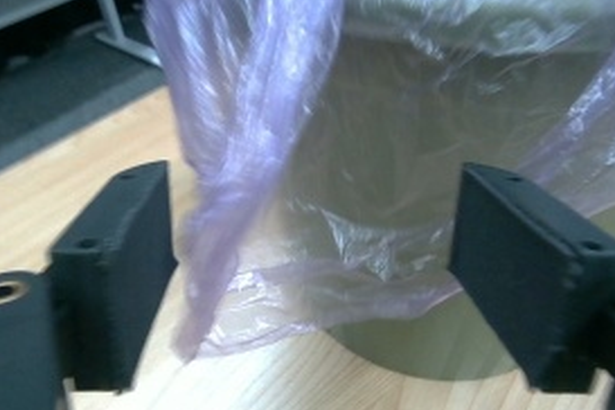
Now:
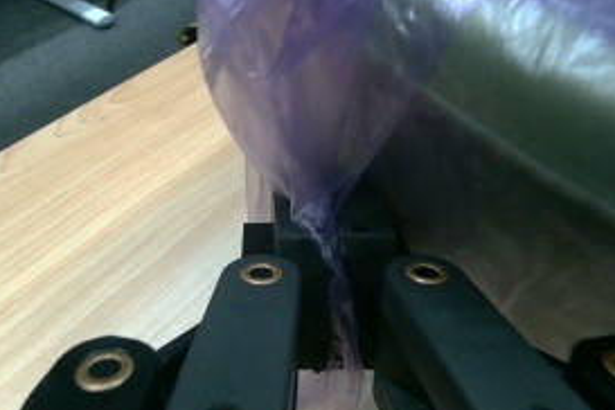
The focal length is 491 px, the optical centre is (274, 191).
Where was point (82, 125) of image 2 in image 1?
[128, 118]
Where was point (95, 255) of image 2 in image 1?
hidden
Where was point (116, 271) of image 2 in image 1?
hidden
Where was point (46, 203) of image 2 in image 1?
[99, 168]
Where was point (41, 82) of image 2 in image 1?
hidden
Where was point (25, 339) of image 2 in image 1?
hidden
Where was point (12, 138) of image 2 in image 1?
hidden
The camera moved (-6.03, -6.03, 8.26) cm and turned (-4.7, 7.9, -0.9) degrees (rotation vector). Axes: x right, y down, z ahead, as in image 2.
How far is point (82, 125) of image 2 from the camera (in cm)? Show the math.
Same point in image 1: (128, 118)
Lens distortion: small
With the camera's turn undone = (128, 118) rotated by (4.7, -7.9, 0.9) degrees = (49, 68)
Disparity in y = 68 − 125 = -57 px
Pixels from centre = 68 − 191 = -123 px
Depth = (focal length × move down − pixels from centre × move ahead) ÷ disparity = (491 × (-6.03) − (-123) × 8.26) ÷ (-57) = (-2960.73 − (-1015.98)) ÷ (-57) = -1944.75 ÷ (-57) = 34.1 cm
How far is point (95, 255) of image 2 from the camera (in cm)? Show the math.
Same point in image 1: hidden, so can't triangulate
Depth ≈ 26.4 cm
